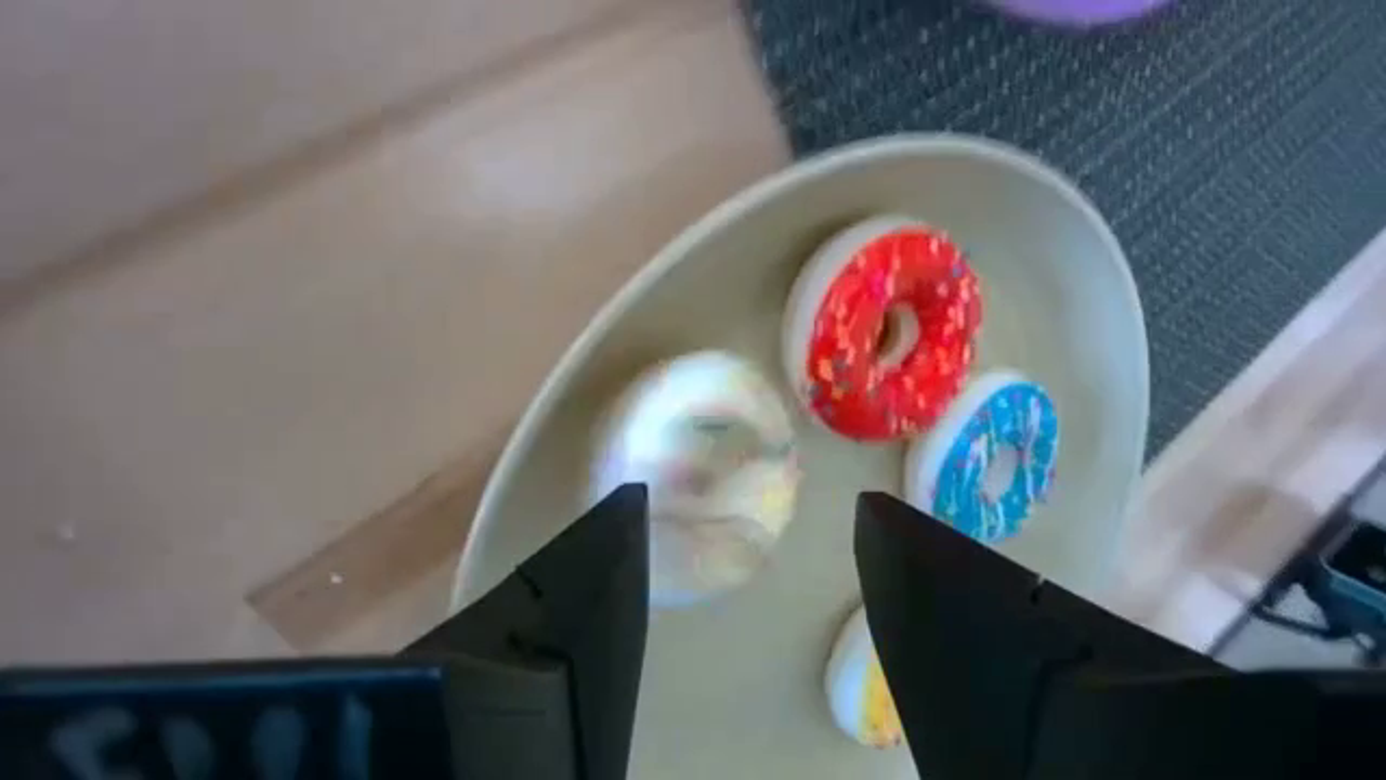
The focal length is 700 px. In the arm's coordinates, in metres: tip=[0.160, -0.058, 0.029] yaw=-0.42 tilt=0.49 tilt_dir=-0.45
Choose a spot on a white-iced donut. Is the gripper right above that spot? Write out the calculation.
White-iced donut: at (696, 436)
Where the gripper would land: (704, 469)
Gap right in the image ≈ -0.002 m
Gap up in the image ≈ 0.007 m
Image right, in the arm's axes = (cos(yaw), sin(yaw)) = (cos(-0.42), sin(-0.42)) = (0.913, -0.408)
Image up, in the arm's axes = (-sin(yaw), cos(yaw)) = (0.408, 0.913)
Move = gap right * image right + gap up * image up = -0.002 * (0.913, -0.408) + 0.007 * (0.408, 0.913) = (0.001, 0.007) m
Goal = tip + move = (0.160, -0.058) + (0.001, 0.007) = (0.161, -0.051) m
Distance to move = sqrt(0.001^2 + 0.007^2) = 0.007 m
Lined up (within 0.02 m)? 0.007 < 0.02, so yes
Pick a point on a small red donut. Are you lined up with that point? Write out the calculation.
Small red donut: at (893, 386)
Where the gripper would land: (704, 469)
Gap right in the image ≈ 0.045 m
Gap up in the image ≈ 0.008 m
Image right, in the arm's axes = (cos(yaw), sin(yaw)) = (cos(-0.42), sin(-0.42)) = (0.913, -0.408)
Image up, in the arm's axes = (-sin(yaw), cos(yaw)) = (0.408, 0.913)
Move = gap right * image right + gap up * image up = 0.045 * (0.913, -0.408) + 0.008 * (0.408, 0.913) = (0.044, -0.011) m
Goal = tip + move = (0.160, -0.058) + (0.044, -0.011) = (0.204, -0.069) m
Distance to move = sqrt(0.044^2 + (-0.011)^2) = 0.045 m
Lined up (within 0.02 m)? 0.045 >= 0.02, so no
